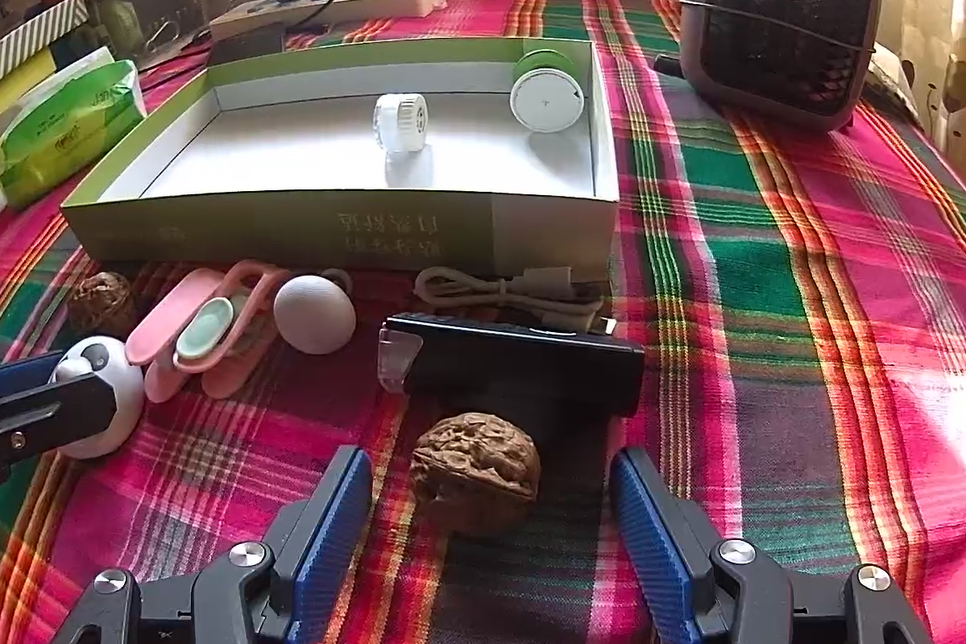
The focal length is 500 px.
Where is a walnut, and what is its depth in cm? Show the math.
Location: (474, 467)
Opposite edges: (410, 465), (538, 482)
Span in pixels = √((538 − 410)² + (482 − 465)²) = 129 px
True span ≈ 2.9 cm
Depth = focal length × true span / span in pixels = 500 × 2.9 / 129 = 11.2 cm
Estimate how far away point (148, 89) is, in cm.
34.2
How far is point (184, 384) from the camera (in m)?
0.14
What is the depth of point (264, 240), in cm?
16.5
